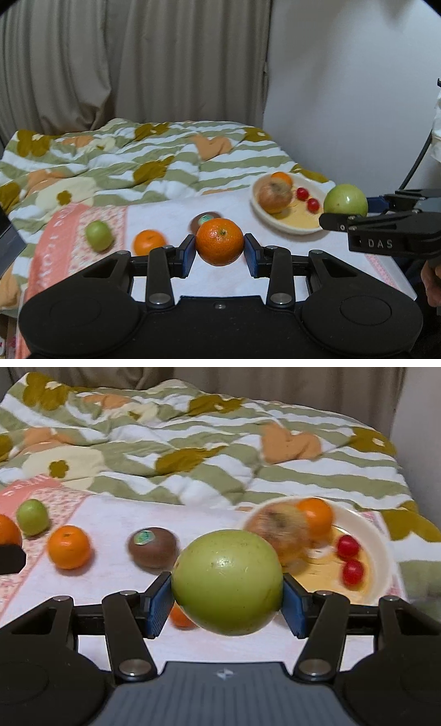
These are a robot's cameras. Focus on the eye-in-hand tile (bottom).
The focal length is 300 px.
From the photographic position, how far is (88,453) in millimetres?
829

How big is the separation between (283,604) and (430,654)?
0.07 meters

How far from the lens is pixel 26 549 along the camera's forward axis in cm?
37.3

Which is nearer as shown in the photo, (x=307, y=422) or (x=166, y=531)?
(x=166, y=531)

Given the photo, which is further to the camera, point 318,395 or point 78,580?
point 318,395

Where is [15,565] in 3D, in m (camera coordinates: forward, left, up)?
(0.139, 0.111, -0.014)

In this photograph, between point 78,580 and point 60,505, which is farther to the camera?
point 60,505

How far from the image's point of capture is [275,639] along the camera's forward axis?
30.6cm

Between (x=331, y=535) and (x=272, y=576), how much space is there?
1.021 feet

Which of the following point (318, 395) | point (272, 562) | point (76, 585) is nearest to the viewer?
point (272, 562)

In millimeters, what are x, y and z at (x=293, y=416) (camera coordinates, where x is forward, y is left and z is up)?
(1135, -298, 520)

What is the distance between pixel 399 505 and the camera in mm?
697

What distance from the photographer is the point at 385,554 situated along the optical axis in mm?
348

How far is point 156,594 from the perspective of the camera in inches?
4.43

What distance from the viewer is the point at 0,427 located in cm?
92.2

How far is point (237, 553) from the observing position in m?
0.12

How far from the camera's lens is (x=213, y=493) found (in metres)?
0.72

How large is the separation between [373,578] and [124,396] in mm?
1157

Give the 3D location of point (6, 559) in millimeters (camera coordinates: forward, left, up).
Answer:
(136, 115, -11)

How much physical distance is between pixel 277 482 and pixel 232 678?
0.82m

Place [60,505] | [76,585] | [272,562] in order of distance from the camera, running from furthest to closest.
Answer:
1. [60,505]
2. [76,585]
3. [272,562]

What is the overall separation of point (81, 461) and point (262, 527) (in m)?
0.71

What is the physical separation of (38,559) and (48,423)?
0.85 meters
